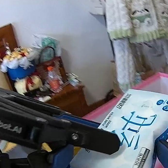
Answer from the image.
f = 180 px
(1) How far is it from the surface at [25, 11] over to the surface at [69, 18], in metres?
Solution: 0.375 metres.
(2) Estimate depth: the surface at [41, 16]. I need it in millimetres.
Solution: 1347 millimetres.
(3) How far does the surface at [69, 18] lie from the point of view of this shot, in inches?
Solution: 56.8 inches.
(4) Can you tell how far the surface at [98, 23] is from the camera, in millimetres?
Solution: 1552 millimetres.
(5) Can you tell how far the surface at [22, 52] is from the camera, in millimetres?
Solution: 1178 millimetres.
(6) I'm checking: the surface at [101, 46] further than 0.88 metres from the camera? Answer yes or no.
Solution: Yes.
